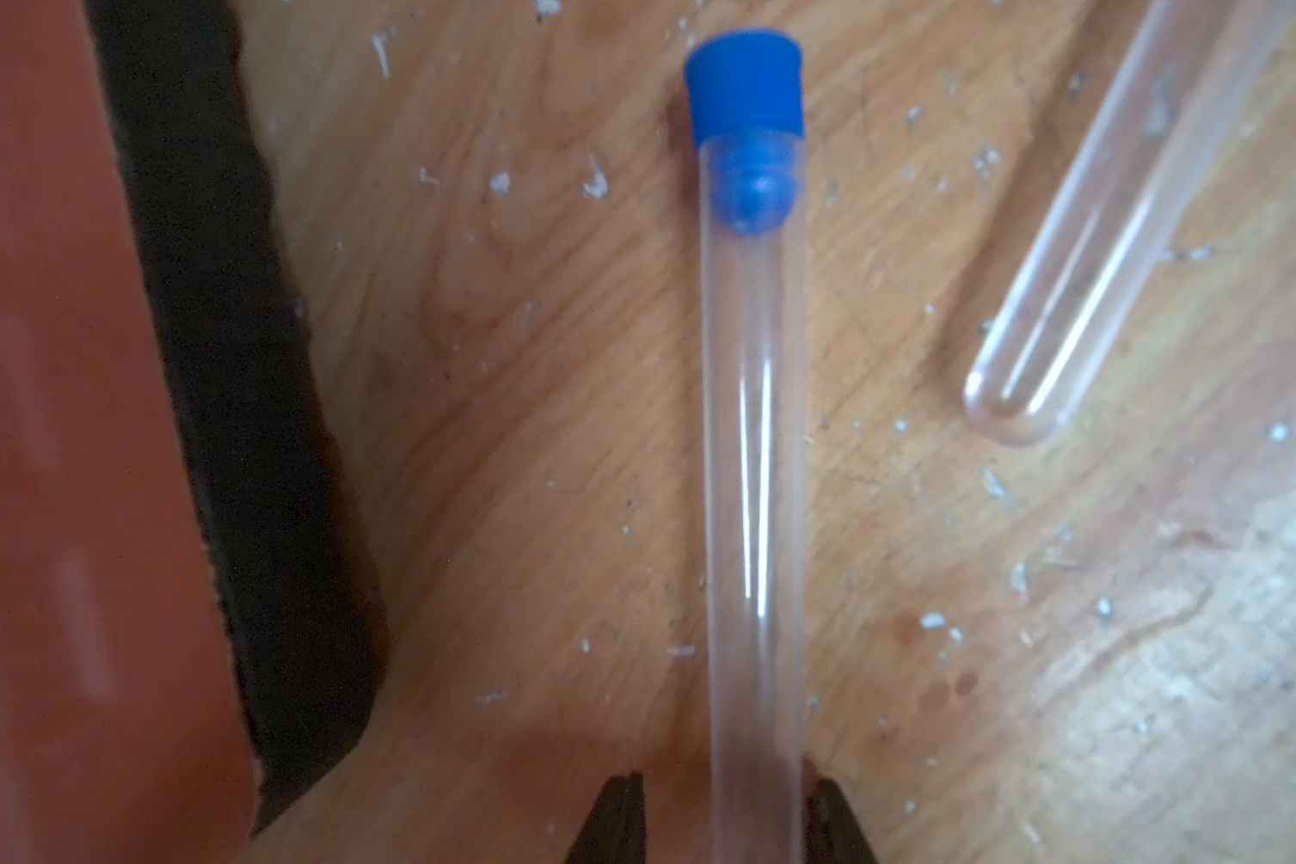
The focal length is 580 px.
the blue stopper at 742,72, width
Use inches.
0.6
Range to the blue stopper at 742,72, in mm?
76
